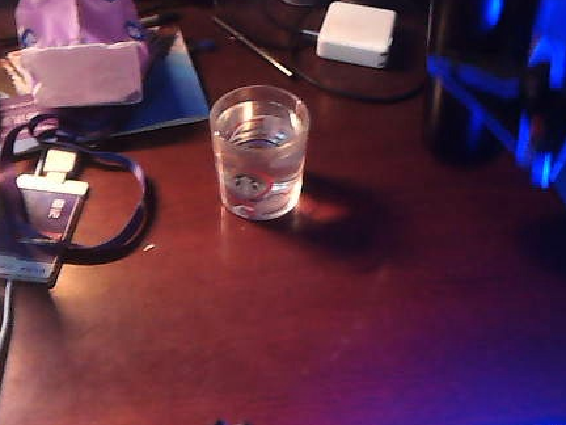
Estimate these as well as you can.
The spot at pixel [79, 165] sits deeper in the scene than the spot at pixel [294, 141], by 9.3 centimetres.
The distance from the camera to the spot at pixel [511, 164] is 57.3 centimetres.
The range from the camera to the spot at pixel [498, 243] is 51.4 centimetres.
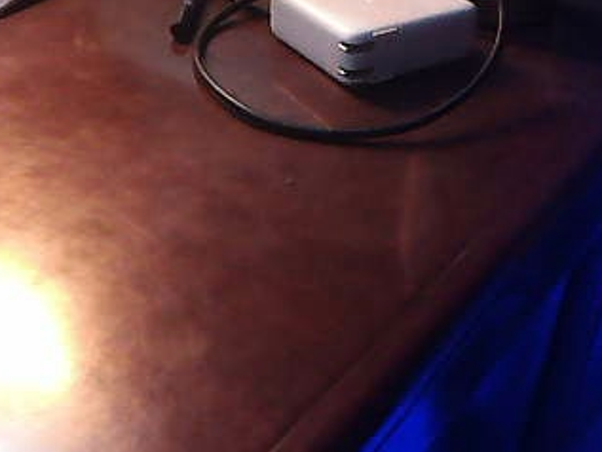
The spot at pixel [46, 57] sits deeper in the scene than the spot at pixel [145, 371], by 17.7 centimetres.
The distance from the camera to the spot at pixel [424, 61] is 42.6 centimetres.
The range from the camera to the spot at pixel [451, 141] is 37.8 centimetres.
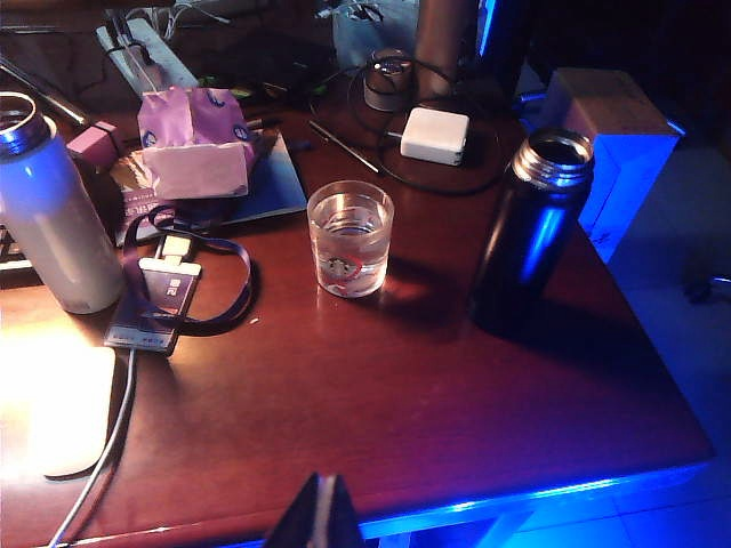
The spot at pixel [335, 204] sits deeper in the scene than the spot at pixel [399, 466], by 7.9 centimetres.
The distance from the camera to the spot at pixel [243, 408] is 43.6 centimetres.
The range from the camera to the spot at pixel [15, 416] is 42.2 centimetres.
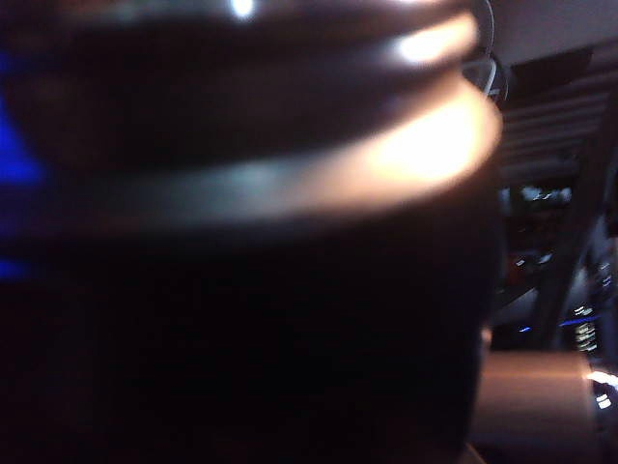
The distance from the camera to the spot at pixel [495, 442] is 27.4 centimetres.
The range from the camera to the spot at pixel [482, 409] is 27.6 centimetres.
